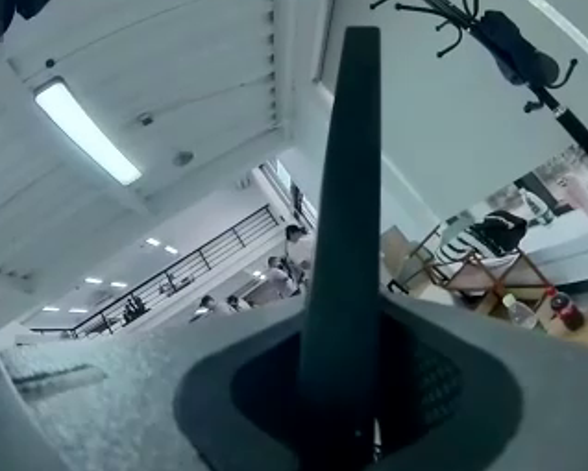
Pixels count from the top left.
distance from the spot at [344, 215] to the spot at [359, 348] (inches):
1.5
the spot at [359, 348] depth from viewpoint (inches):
3.1
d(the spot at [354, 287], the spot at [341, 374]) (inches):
1.0
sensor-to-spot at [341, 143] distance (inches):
3.5
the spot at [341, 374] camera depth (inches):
3.1
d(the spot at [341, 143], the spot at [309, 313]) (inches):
2.1
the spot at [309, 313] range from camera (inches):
3.2
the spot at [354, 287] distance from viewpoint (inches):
3.2
